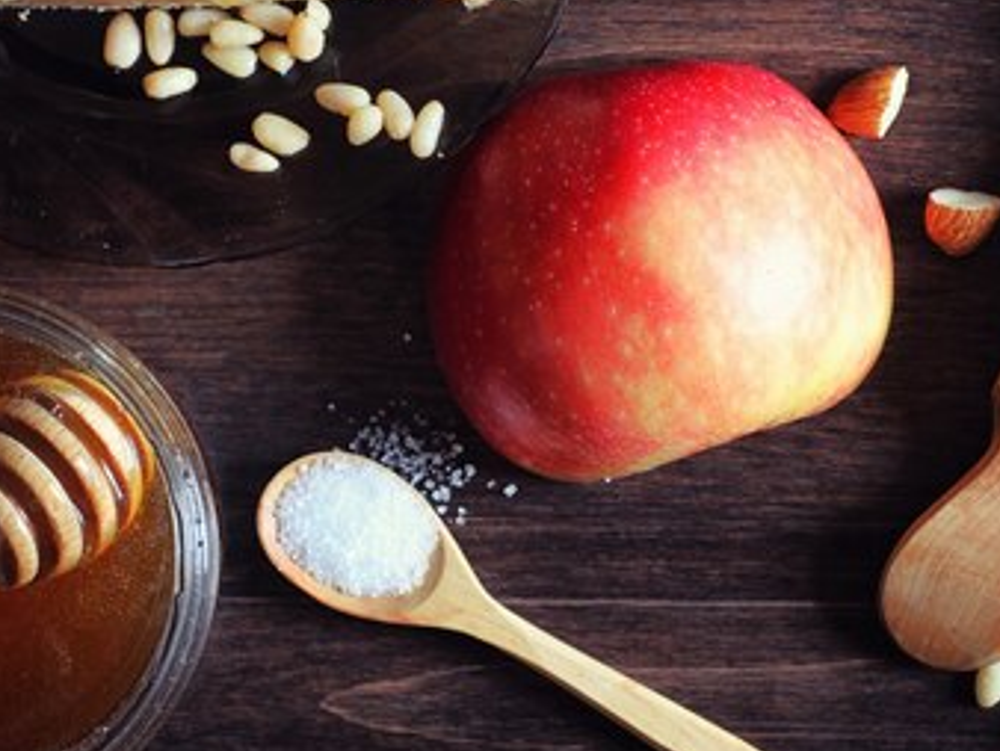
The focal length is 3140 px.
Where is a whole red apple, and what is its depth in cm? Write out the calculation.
Pixel: (655, 270)
Edges: (436, 341), (874, 193)
Size in the image = √((874 − 436)² + (341 − 193)²) = 462 px
Actual size ≈ 7.7 cm
Depth = focal length × actual size / size in the image = 3140 × 7.7 / 462 = 52.3 cm
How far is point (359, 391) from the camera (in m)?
0.55
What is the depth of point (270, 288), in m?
0.55
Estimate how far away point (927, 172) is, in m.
0.55
